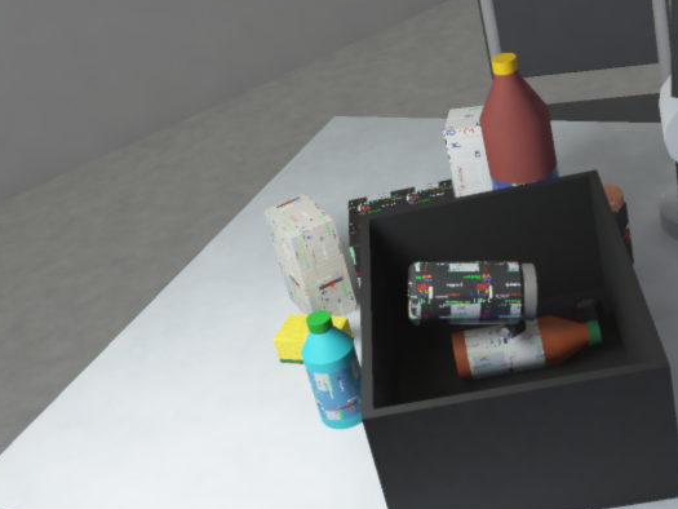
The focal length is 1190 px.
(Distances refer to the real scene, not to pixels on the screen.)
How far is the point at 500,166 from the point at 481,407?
1.457 feet

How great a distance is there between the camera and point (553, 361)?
55.97 inches

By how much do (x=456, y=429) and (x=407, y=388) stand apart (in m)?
0.292

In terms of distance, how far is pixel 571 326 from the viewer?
4.668 ft

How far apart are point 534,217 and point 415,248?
0.155m

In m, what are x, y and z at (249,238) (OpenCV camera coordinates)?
(-0.141, -0.026, 1.890)

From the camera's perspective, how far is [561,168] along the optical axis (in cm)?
184.6

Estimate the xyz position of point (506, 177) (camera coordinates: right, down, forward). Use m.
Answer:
(0.214, -0.098, 1.525)

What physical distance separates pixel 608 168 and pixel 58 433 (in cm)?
89.3

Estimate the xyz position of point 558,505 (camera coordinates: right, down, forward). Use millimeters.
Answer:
(225, 258, 1235)

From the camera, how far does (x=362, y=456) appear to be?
1.391 m

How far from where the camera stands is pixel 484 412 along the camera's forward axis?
46.14 inches

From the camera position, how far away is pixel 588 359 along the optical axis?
4.723 ft

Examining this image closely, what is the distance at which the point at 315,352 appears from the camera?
139.3cm

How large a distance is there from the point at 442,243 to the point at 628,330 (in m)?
0.276

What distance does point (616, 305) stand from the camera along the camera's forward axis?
144.2 centimetres

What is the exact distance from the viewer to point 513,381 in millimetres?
1438
